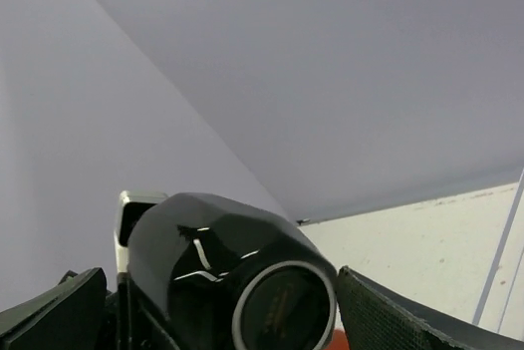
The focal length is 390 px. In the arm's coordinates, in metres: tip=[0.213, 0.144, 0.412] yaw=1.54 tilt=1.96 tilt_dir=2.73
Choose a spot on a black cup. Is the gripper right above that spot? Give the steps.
Black cup: at (232, 298)
Where the gripper would land: (217, 266)
Error right in the image ≈ 0.000 m
Error up in the image ≈ -0.014 m
Image right, in the arm's axes = (cos(yaw), sin(yaw)) = (cos(1.54), sin(1.54)) = (0.031, 1.000)
Image up, in the arm's axes = (-sin(yaw), cos(yaw)) = (-1.000, 0.031)
Move = error right * image right + error up * image up = 0.000 * (0.031, 1.000) + (-0.014) * (-1.000, 0.031) = (0.014, 0.000) m
Target = tip + move = (0.213, 0.144) + (0.014, 0.000) = (0.227, 0.144) m
Length of the move = sqrt(0.014^2 + 0.000^2) = 0.014 m
Lined up (within 0.02 m)? 0.014 < 0.02, so yes
